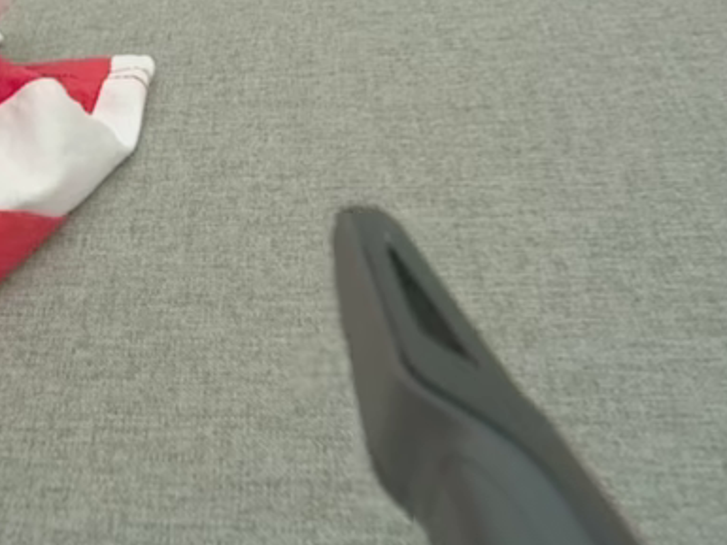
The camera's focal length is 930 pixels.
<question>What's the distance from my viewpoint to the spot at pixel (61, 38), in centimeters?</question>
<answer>Close to 29.7 centimeters.</answer>
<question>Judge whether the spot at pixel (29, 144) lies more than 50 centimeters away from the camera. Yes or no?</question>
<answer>no</answer>
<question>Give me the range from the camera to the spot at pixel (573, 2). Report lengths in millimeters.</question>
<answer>Its depth is about 310 millimeters.</answer>
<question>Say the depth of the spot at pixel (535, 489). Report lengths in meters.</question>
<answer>I'd say 0.080 meters.</answer>
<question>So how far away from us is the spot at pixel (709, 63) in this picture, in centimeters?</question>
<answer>The camera is 28.5 centimeters from the spot at pixel (709, 63).</answer>
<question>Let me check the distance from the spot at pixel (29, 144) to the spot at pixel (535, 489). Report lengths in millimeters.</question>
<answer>Just about 176 millimeters.</answer>
